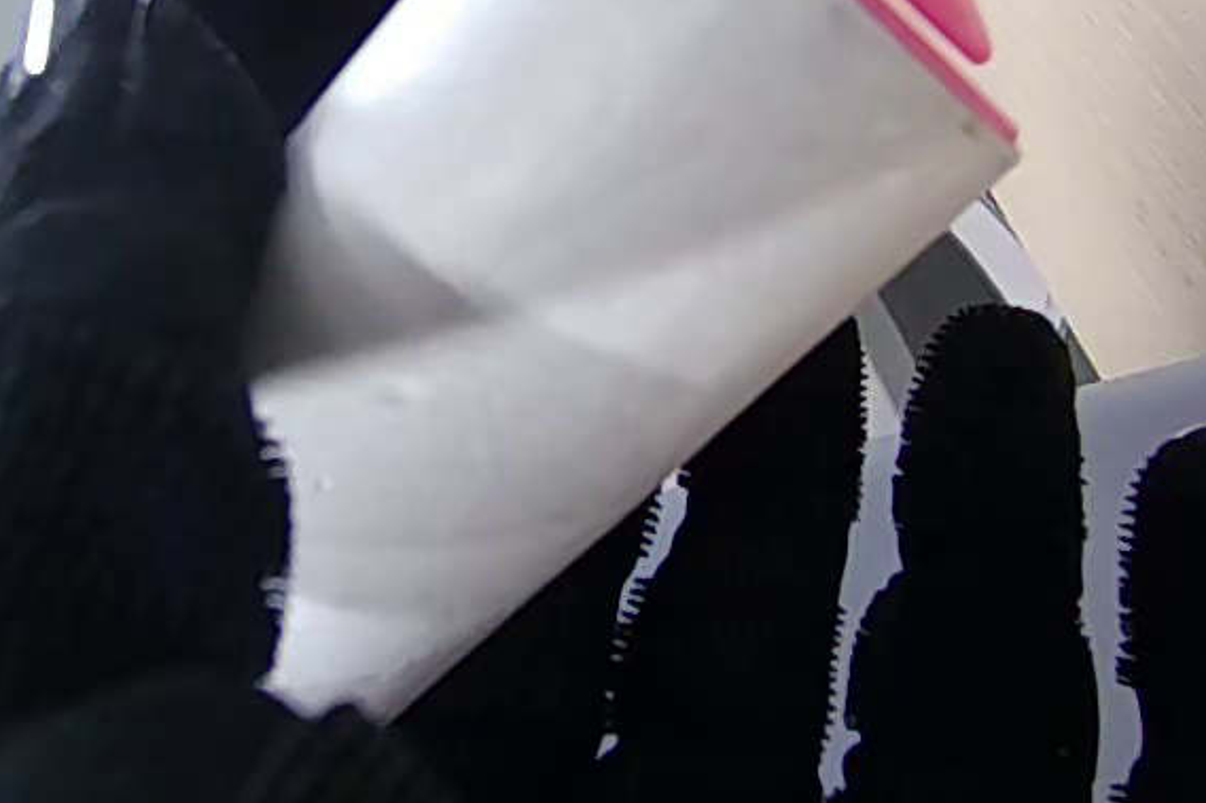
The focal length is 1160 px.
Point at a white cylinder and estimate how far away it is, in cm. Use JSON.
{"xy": [634, 149], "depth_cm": 9.7}
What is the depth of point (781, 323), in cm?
10.4
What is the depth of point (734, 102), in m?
0.095
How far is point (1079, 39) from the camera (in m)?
0.421
